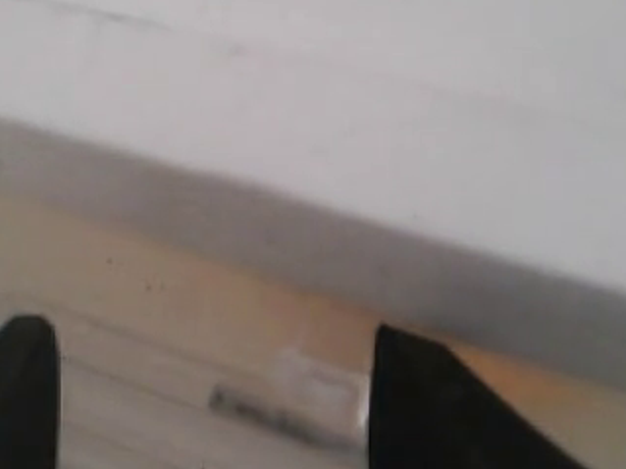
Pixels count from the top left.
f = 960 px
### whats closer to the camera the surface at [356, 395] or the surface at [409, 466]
the surface at [409, 466]

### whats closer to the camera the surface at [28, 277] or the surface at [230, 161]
the surface at [230, 161]

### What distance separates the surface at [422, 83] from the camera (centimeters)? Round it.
about 11 cm

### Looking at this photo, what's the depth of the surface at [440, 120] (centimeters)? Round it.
about 11 cm

